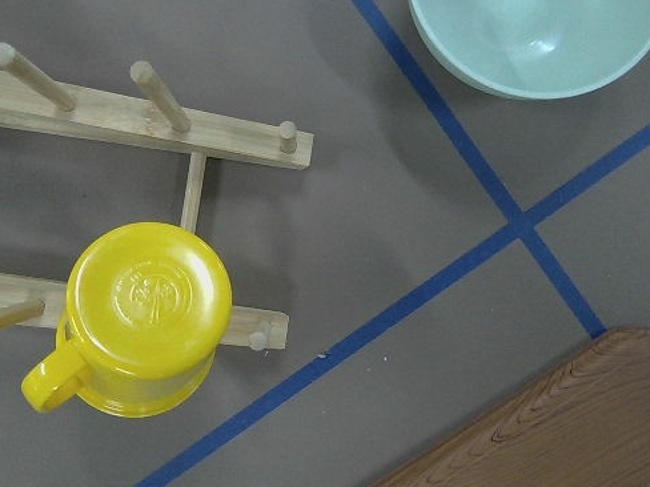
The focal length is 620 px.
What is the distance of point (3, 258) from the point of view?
34.3 centimetres

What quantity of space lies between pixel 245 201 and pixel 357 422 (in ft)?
0.459

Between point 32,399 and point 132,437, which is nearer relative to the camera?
point 32,399

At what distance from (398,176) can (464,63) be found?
7.1 cm

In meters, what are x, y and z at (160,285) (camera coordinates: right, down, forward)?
(-0.067, 0.017, 0.248)

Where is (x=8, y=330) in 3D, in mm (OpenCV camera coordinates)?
(-180, 50, 345)

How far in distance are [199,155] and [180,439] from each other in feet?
0.527

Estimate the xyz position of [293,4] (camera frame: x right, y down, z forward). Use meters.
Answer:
(-0.018, -0.139, 0.354)

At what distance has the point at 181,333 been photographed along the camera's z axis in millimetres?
244

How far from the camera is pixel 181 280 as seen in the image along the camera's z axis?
0.251m

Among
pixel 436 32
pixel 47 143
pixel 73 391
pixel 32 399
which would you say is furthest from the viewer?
pixel 47 143

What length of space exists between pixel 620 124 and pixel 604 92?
2.1 centimetres

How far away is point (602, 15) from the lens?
0.334 m

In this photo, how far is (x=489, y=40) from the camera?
13.73 inches

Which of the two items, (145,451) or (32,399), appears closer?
(32,399)

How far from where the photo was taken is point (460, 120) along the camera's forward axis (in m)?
0.359

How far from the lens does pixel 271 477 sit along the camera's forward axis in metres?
0.352

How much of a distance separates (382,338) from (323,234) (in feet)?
0.223

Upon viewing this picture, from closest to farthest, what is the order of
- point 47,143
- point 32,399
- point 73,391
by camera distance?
1. point 32,399
2. point 73,391
3. point 47,143

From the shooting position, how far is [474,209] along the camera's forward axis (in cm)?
35.9

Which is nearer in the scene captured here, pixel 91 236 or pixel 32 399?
pixel 32 399

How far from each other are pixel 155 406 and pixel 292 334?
0.310ft

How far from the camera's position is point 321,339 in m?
0.354
